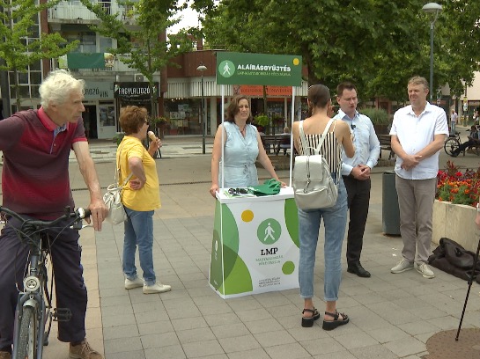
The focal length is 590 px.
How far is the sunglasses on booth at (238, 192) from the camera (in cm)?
535.2
